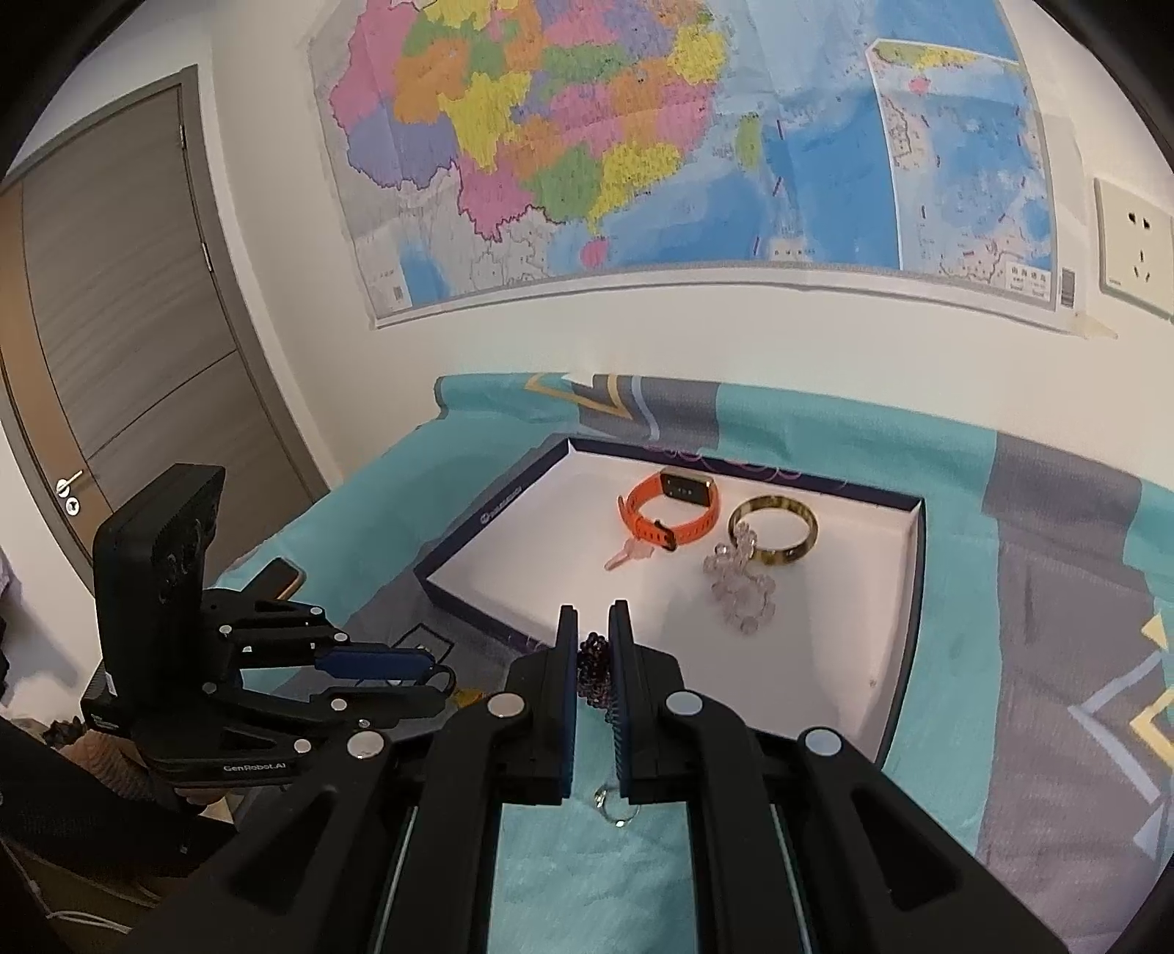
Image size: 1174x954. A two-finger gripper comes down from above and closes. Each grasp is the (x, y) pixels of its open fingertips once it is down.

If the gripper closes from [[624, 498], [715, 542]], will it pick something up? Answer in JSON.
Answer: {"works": true}

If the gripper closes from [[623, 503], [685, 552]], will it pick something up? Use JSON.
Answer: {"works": true}

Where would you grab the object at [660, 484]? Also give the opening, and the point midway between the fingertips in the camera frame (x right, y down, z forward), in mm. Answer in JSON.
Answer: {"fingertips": [[609, 522], [731, 504]], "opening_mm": 90, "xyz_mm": [58, 4, 321]}

